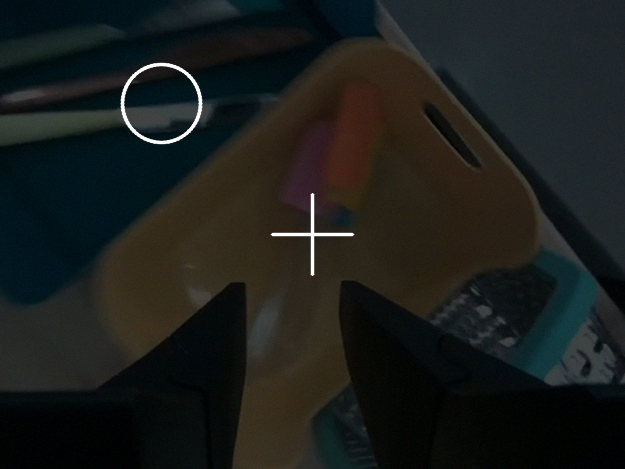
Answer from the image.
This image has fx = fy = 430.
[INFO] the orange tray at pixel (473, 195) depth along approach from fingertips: 14.3 cm
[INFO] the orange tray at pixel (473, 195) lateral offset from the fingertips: 11.3 cm to the right
